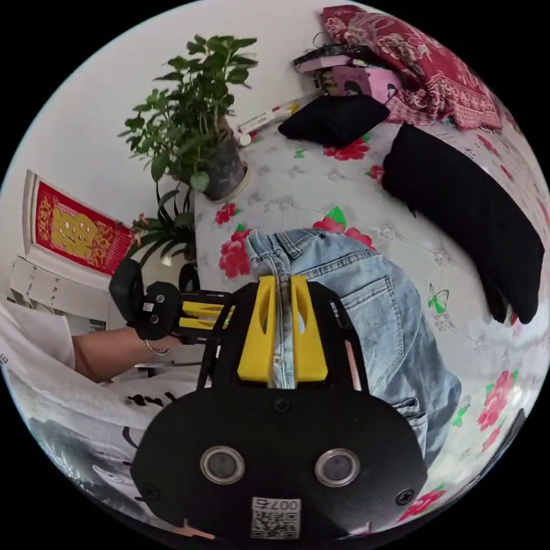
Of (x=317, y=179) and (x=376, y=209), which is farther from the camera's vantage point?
(x=317, y=179)

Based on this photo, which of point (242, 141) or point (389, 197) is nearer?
point (389, 197)

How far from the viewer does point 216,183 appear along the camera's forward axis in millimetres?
456

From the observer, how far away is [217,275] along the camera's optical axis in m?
0.50

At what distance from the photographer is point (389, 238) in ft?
1.01

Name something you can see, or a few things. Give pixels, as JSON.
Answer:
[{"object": "jeans", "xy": [372, 309]}, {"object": "potted plant", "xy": [200, 132]}]

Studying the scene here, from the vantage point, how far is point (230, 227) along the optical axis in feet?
1.74

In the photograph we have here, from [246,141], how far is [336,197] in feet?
2.17

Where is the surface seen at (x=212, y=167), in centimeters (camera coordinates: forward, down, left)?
(38.0, -33.0, 18.8)

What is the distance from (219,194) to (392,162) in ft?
1.84

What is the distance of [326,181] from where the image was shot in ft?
1.36

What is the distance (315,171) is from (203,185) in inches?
13.63

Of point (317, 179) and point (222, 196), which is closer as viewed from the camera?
point (317, 179)

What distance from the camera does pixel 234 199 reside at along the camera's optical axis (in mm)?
561

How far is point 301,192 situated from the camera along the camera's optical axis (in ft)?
1.45

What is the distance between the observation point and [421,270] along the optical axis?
10.36 inches

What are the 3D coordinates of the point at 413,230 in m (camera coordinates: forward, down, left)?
(0.286, -0.119, -0.320)

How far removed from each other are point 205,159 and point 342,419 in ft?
1.73
